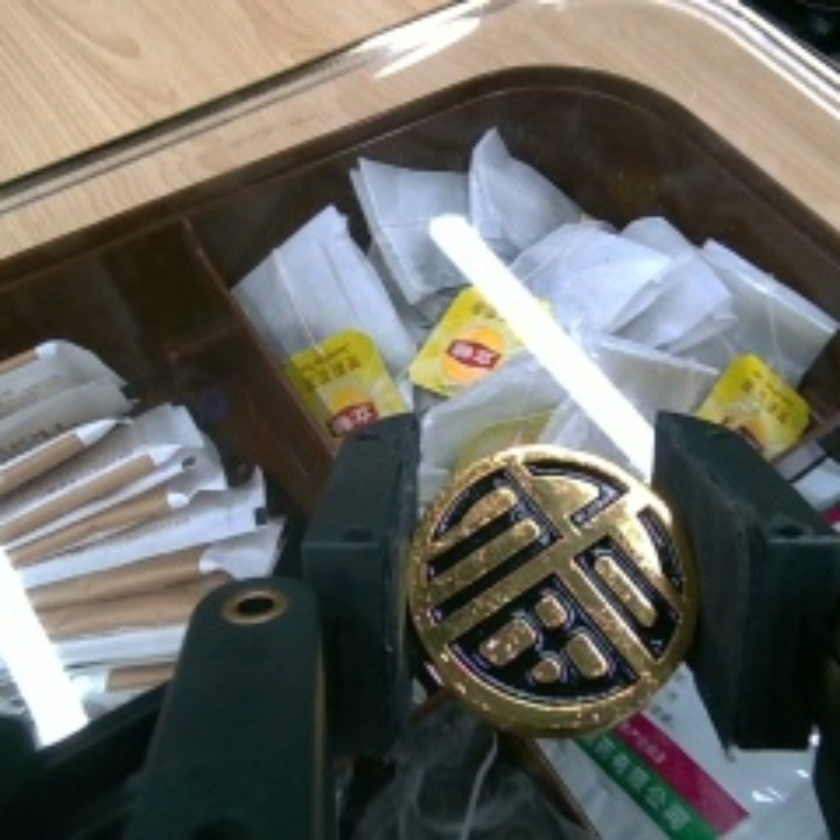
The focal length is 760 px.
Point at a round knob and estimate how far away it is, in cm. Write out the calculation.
Pixel: (547, 589)
Edge pixels: (551, 446), (551, 736)
Size in pixels = 736 - 446 = 290 px
True size: about 3.3 cm
Distance = focal length * true size / size in pixels = 760 * 3.3 / 290 = 8.6 cm
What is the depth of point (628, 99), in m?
0.209
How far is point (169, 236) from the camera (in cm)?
18.0
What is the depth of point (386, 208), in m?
0.197
